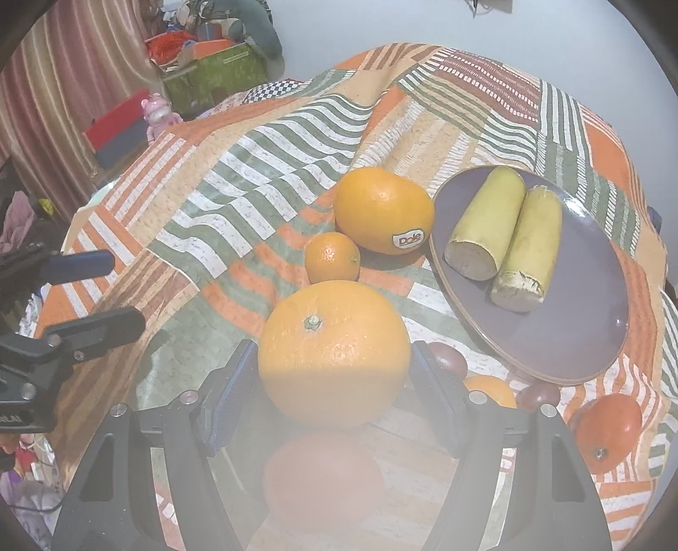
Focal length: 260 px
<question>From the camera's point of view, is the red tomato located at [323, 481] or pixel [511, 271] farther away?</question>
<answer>pixel [511, 271]</answer>
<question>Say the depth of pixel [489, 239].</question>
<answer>approx. 0.126m</answer>
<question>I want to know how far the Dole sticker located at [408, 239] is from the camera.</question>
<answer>approx. 0.138m</answer>
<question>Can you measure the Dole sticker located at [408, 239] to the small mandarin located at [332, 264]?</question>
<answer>approx. 0.044m</answer>
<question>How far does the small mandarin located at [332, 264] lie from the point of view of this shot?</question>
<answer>approx. 0.141m</answer>
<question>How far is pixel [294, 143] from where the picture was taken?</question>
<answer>approx. 0.240m</answer>
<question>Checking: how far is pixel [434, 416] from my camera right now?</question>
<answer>approx. 0.075m</answer>
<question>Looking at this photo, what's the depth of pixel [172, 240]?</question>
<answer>approx. 0.192m</answer>
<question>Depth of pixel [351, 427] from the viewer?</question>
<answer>approx. 0.094m</answer>
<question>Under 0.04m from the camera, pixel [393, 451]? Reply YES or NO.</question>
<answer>NO</answer>
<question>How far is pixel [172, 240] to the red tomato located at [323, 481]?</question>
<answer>approx. 0.208m</answer>
